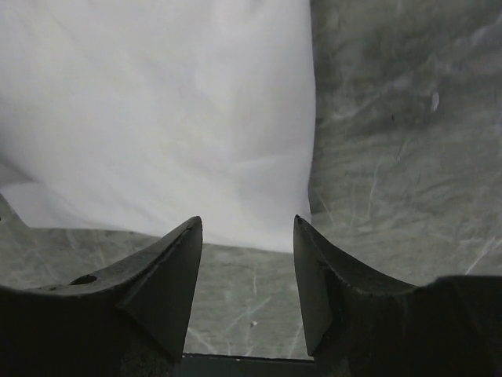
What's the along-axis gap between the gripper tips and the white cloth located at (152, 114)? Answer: About 76 mm.
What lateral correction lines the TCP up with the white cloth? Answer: Estimate: 61 mm to the left.
